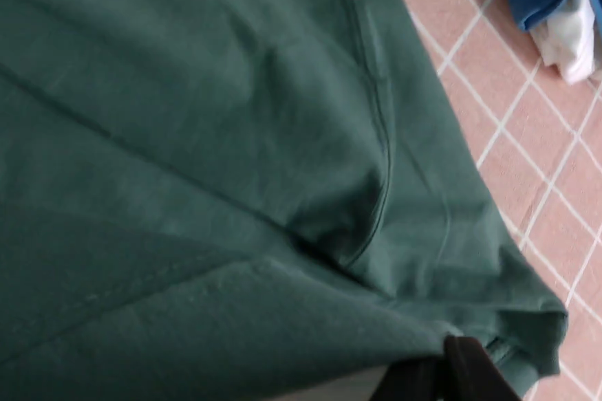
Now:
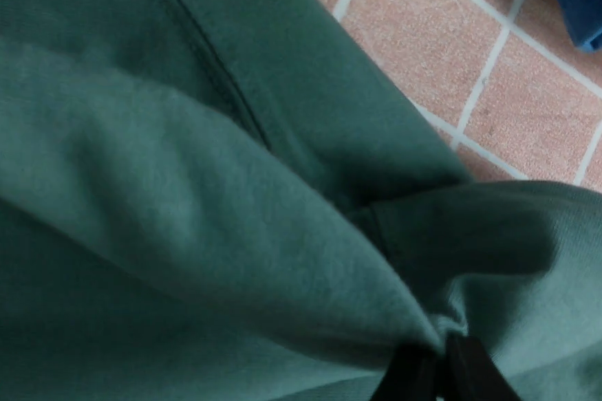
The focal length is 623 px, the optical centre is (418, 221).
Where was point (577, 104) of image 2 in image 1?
[511, 68]
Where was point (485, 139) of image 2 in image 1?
[461, 64]
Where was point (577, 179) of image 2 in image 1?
[508, 109]
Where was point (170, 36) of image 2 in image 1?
out of view
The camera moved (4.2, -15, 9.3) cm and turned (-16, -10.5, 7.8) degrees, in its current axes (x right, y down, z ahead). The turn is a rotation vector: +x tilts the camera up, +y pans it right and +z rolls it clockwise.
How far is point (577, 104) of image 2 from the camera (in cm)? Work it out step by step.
In image 1: (511, 68)
Lens distortion: small
Without the rotation = (511, 68) rotated by (16, 10.5, -7.8) degrees = (613, -171)
Shift in y = -171 - 104 = -275 px
Pixels from centre = -171 - 221 = -392 px
Depth = (focal length * move down - pixels from centre * move ahead) / shift = (623 * (-15) - (-392) * 9.3) / (-275) = (-9345 - (-3645.6)) / (-275) = -5699.4 / (-275) = 20.7 cm
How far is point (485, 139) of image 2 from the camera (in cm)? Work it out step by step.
In image 1: (461, 64)
Lens distortion: small
Without the rotation = (461, 64) rotated by (16, 10.5, -7.8) degrees = (553, -163)
Shift in y = -163 - 139 = -302 px
Pixels from centre = -163 - 221 = -384 px
Depth = (focal length * move down - pixels from centre * move ahead) / shift = (623 * (-15) - (-384) * 9.3) / (-302) = (-9345 - (-3571.2)) / (-302) = -5773.8 / (-302) = 19.1 cm
